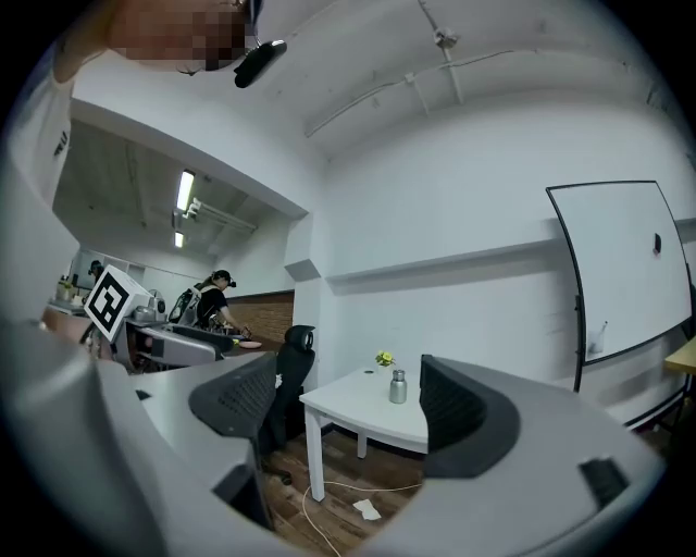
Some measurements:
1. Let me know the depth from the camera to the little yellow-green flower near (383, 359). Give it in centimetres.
About 92.2 centimetres
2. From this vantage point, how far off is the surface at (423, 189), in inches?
About 43.4 inches
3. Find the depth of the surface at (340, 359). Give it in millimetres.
About 1361 millimetres
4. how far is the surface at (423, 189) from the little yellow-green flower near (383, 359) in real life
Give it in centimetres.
About 123.2 centimetres
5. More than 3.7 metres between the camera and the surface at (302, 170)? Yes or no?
No
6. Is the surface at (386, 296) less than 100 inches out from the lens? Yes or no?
Yes
